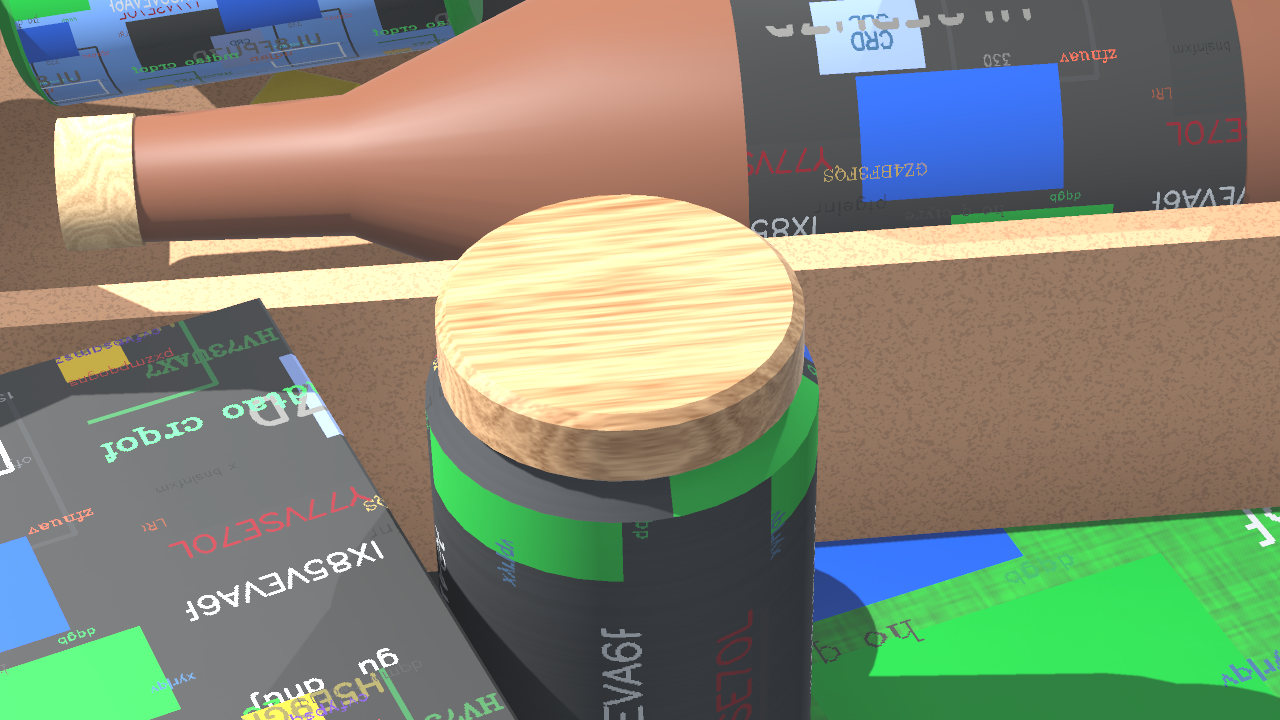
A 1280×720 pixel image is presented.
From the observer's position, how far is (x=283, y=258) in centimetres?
75.8

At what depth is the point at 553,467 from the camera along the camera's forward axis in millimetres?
530

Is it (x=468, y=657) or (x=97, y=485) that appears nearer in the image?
(x=468, y=657)

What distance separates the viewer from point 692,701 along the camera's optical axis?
0.56 metres

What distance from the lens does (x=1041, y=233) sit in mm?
644

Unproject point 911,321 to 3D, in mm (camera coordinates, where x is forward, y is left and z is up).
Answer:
(647, -55, 8)

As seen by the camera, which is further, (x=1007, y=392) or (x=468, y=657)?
(x=1007, y=392)

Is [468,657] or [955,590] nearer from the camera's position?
[468,657]

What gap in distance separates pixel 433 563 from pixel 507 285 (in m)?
0.14

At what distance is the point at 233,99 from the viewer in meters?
0.81

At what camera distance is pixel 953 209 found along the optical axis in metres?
0.70

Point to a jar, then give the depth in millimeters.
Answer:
(628, 464), 527 millimeters

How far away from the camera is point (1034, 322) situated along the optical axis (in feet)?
2.13

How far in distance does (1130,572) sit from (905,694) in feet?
0.20

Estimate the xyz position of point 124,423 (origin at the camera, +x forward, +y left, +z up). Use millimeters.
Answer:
(582, 94, -12)

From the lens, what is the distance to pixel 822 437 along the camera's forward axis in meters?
0.67

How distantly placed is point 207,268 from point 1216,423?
241mm
